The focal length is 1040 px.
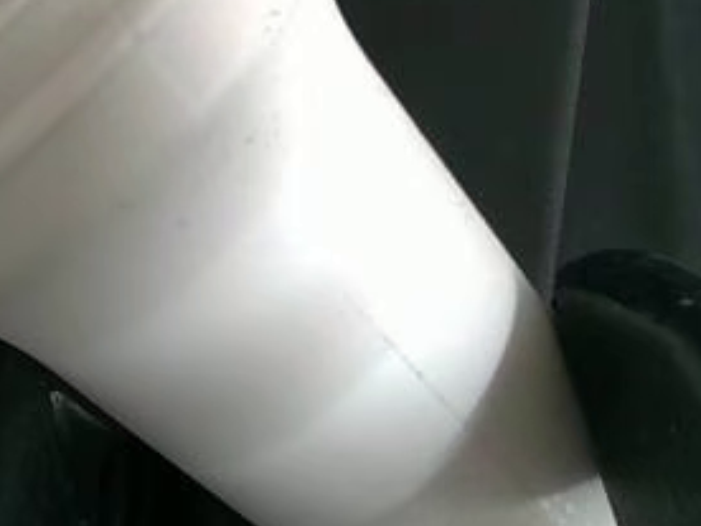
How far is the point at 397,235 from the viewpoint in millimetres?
79

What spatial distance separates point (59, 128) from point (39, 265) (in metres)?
0.01

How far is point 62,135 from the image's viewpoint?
0.06m

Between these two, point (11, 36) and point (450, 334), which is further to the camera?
point (450, 334)

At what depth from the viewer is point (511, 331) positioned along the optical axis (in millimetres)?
90

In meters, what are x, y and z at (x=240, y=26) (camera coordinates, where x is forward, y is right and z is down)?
(0.061, -0.007, -0.014)

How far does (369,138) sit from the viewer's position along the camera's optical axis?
7.5 cm

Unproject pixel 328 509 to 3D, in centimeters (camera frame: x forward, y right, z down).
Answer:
(8.6, -0.2, 2.0)

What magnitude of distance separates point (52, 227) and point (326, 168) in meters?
0.02

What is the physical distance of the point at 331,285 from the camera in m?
0.07

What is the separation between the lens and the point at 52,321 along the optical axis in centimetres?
7.1

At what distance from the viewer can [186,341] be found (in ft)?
0.24

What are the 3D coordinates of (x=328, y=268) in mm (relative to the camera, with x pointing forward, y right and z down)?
(74, -2, 0)

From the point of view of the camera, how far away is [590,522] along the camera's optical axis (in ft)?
0.31

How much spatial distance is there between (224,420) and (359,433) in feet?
0.04

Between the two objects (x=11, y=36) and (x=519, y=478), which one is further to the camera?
(x=519, y=478)

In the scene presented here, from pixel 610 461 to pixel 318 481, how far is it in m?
0.03

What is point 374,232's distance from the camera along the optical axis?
0.08m

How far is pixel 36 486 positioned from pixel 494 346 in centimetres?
3.9
